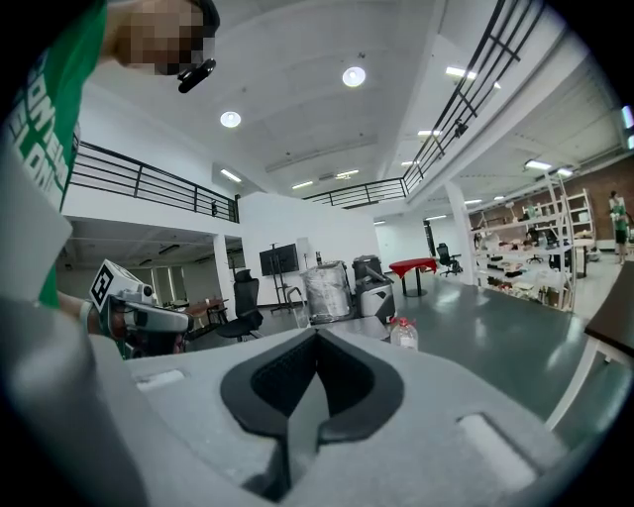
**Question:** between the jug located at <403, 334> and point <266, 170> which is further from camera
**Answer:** point <266, 170>

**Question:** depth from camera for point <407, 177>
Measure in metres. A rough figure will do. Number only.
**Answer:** 4.63

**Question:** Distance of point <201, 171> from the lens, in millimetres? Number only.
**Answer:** 3351

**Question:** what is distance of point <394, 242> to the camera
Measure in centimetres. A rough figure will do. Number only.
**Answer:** 604

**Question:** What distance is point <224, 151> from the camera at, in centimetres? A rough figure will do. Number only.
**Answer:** 419

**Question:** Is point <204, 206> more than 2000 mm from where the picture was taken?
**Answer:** Yes

